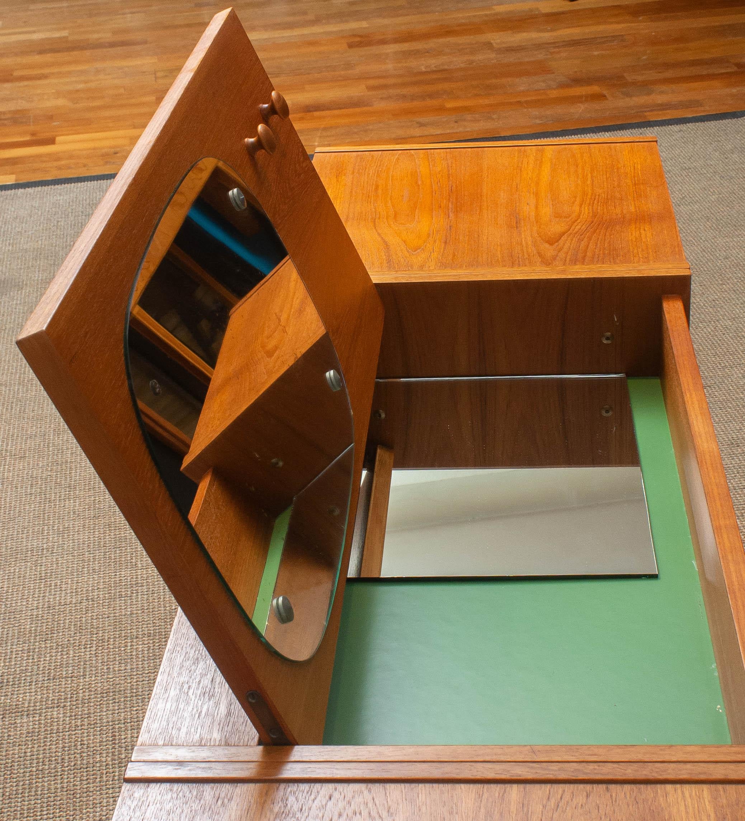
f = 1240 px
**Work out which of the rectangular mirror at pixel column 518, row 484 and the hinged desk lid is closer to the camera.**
the hinged desk lid

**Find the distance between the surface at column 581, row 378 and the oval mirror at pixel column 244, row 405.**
19.2 in

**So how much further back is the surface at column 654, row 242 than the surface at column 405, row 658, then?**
6.3 in

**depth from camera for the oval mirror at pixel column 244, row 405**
35.1 in

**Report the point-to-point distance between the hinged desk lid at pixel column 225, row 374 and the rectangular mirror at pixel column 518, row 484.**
17.1 in

